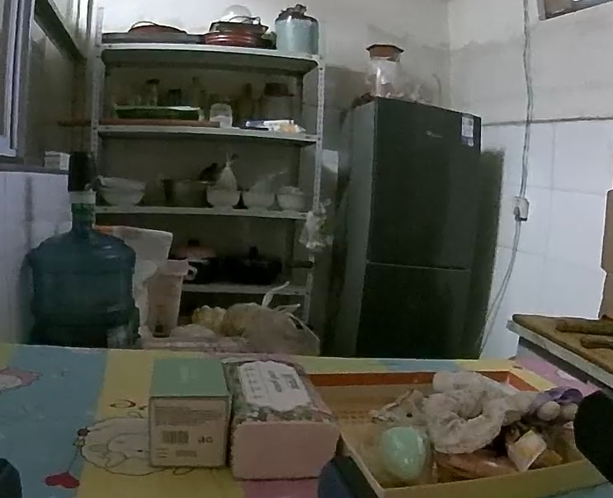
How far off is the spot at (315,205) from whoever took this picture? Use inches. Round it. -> It's 88 inches away.
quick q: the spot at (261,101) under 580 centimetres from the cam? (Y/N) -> Y
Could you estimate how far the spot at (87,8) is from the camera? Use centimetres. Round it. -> It's 217 centimetres away.
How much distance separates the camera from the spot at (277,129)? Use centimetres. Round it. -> 225 centimetres.
